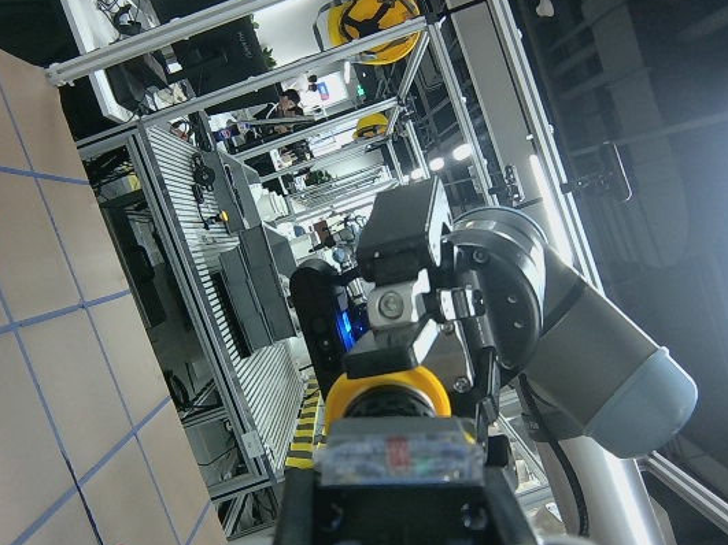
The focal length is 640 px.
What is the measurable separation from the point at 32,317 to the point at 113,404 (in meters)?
0.214

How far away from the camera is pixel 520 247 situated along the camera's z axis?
309 mm

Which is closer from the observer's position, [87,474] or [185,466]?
[87,474]

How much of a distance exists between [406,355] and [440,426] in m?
0.042

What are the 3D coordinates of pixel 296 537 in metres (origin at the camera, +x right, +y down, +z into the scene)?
(-0.013, 0.051, 0.123)

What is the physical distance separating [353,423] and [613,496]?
0.438 m

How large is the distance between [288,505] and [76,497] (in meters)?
0.828

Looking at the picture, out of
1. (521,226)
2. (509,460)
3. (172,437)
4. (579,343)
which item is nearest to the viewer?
(509,460)

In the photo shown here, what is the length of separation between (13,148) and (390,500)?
104.5 cm

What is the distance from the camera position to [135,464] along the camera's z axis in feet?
3.332

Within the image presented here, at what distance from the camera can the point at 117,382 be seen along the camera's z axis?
1.055 m

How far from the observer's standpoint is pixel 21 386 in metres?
0.806

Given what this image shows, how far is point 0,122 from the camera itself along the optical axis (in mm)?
980

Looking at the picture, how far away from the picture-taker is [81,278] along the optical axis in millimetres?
1062

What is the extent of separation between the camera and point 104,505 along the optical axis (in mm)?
893

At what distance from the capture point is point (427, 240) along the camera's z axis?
219 mm

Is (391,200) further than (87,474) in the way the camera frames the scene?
No

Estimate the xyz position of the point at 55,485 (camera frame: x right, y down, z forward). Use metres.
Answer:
(-0.389, 0.269, 0.799)

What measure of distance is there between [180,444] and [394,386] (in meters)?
1.134

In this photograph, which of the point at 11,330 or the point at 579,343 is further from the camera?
the point at 11,330

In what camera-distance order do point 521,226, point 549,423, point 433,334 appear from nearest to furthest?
point 433,334, point 521,226, point 549,423

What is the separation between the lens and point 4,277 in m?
0.850

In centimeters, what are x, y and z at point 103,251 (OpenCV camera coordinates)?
(-48.6, -4.0, 118.6)
